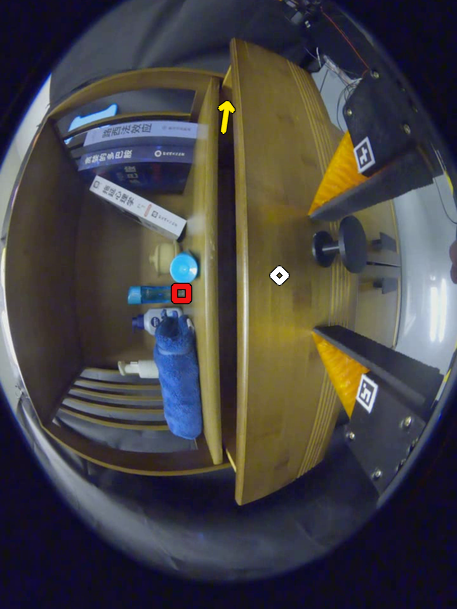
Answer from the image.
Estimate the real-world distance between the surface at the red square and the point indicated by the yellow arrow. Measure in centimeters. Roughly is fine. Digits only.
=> 38
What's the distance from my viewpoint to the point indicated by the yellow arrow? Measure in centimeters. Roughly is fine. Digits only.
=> 18
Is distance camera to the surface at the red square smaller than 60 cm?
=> yes
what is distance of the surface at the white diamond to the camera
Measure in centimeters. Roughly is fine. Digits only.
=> 13
